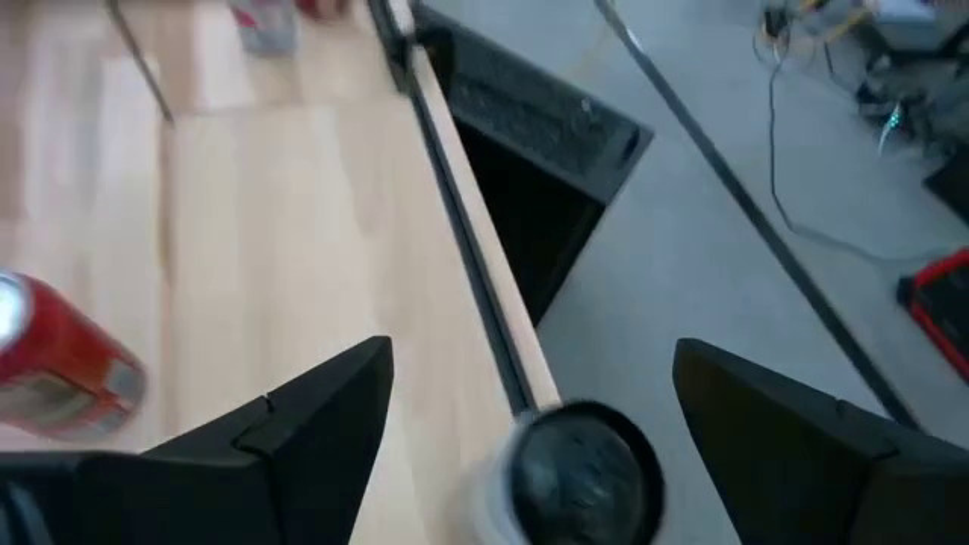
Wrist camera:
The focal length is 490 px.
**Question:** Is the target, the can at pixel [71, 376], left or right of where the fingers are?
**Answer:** Left, no doubt.

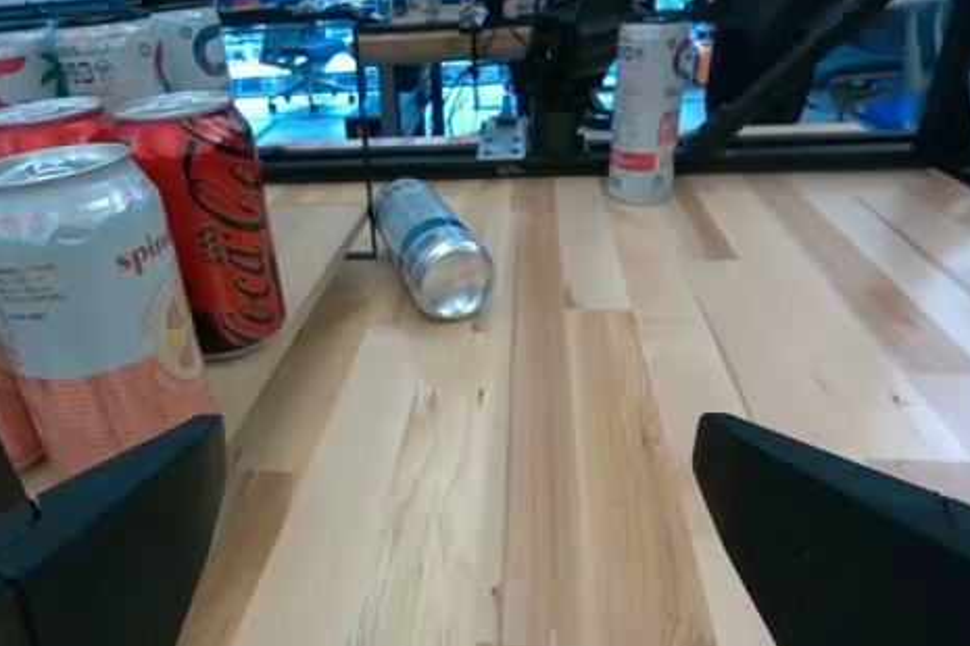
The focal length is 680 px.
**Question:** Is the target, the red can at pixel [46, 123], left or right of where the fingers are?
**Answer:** Left, no doubt.

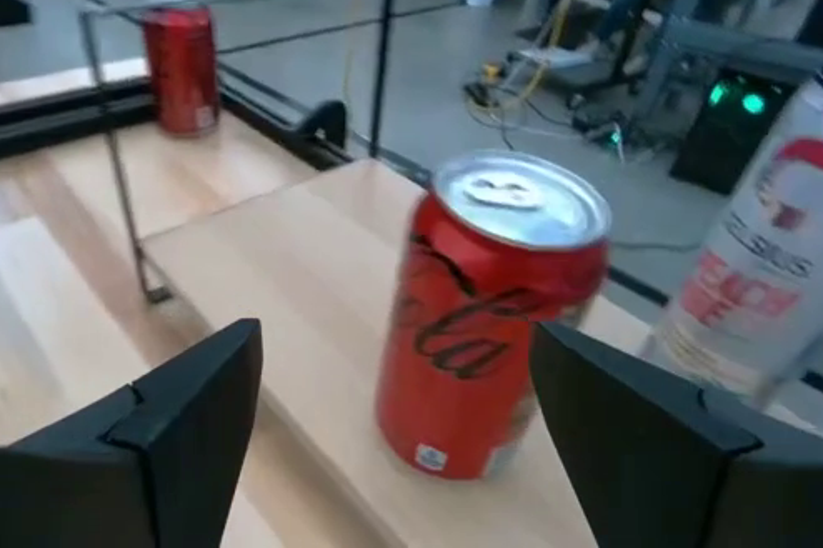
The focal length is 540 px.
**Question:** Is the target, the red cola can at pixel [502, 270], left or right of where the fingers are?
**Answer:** Right, no doubt.

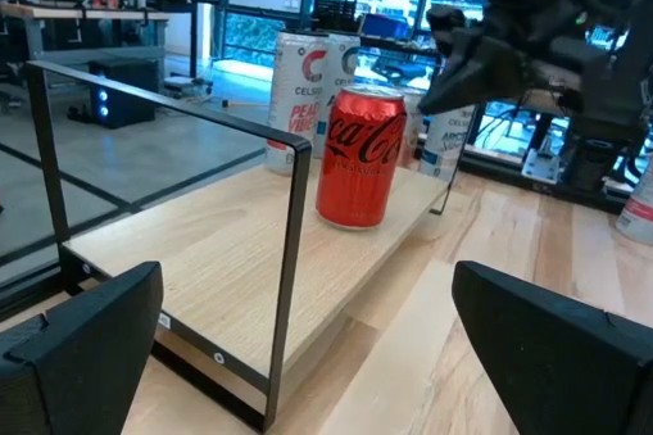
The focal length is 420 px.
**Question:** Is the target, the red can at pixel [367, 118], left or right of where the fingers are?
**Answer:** Right, no doubt.

